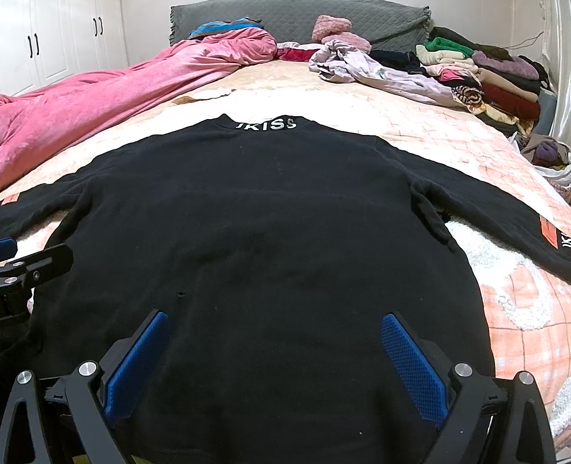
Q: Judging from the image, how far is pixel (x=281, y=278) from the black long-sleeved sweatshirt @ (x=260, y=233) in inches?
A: 1.8 in
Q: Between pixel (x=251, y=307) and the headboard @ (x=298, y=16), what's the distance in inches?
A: 87.1 in
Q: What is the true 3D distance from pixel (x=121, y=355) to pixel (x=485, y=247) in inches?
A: 11.8 in
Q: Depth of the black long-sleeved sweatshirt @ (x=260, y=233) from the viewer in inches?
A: 8.5 in
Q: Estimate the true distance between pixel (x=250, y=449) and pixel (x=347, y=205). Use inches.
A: 8.6 in
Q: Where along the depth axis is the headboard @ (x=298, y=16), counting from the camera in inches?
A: 60.1 in
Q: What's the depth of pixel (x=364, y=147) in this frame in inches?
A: 13.1 in
